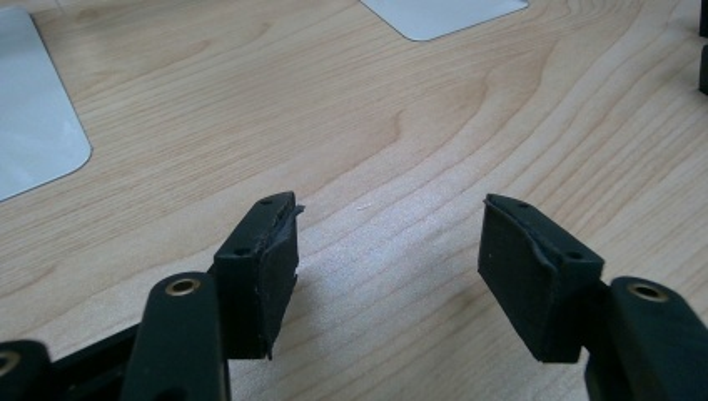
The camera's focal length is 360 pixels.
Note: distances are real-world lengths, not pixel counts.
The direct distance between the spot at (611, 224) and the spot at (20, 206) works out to 20.5 centimeters.
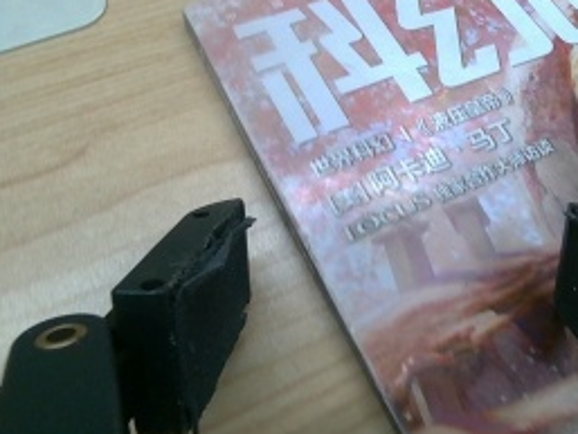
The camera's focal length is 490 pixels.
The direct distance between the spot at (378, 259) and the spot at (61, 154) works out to 7.8 centimeters.
